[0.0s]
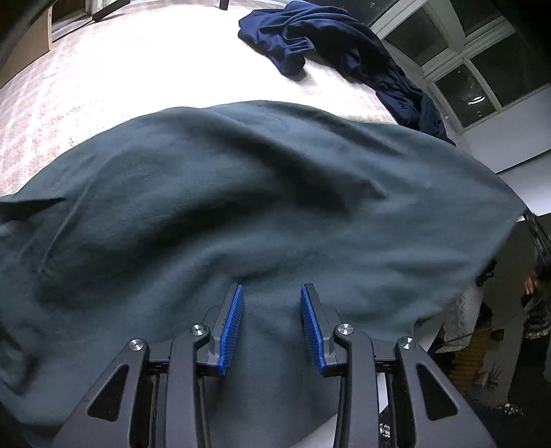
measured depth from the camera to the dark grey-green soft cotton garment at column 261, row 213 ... 5 inches
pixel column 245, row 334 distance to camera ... 4 inches
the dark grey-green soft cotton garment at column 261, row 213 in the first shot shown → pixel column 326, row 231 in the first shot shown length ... 2 inches
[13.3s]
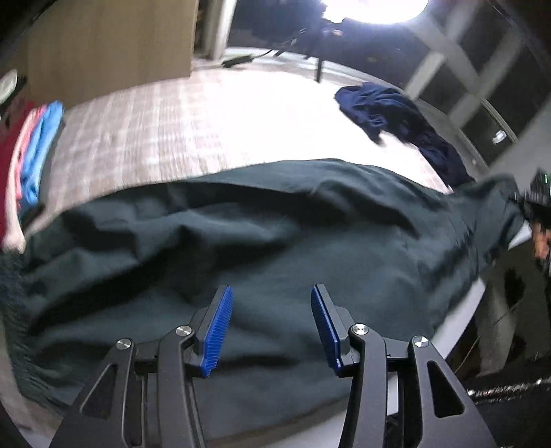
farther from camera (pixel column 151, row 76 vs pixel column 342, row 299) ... pixel column 151, row 76
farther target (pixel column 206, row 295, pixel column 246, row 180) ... pixel column 246, row 180
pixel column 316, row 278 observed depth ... 8 inches
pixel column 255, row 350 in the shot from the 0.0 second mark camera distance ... 4 inches
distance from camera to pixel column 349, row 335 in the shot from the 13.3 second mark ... 3 inches
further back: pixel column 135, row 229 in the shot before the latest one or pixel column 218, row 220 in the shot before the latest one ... pixel column 218, row 220 in the shot before the latest one
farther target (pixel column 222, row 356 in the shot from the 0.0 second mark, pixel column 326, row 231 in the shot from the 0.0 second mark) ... pixel column 326, row 231 in the shot from the 0.0 second mark
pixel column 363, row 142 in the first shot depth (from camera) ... 6 inches
